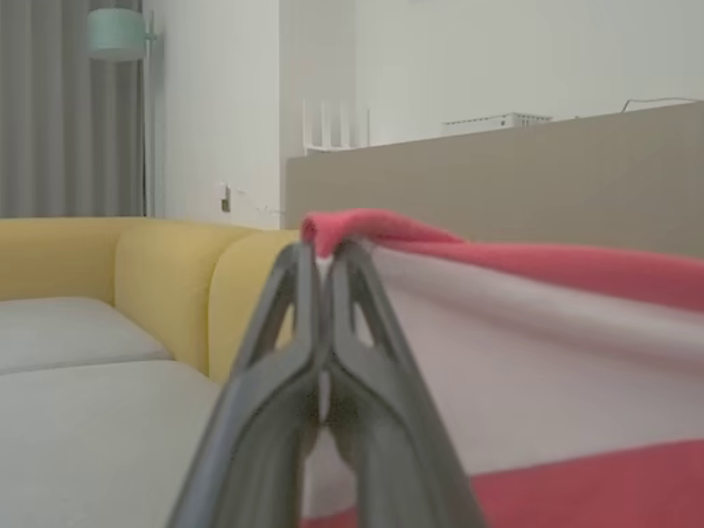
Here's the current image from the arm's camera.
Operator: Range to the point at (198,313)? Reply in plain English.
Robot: The z-distance from the camera to the point at (198,313) is 178.8 centimeters.
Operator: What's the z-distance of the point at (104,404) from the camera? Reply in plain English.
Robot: The depth of the point at (104,404) is 127.8 centimeters.
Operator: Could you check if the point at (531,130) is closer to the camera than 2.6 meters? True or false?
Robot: true
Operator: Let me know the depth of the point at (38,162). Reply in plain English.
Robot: From where the picture was taken, the point at (38,162) is about 348.9 centimeters away.
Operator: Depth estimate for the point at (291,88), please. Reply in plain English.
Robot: The point at (291,88) appears at a camera distance of 206.2 centimeters.
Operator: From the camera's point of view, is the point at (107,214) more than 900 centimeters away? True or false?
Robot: false
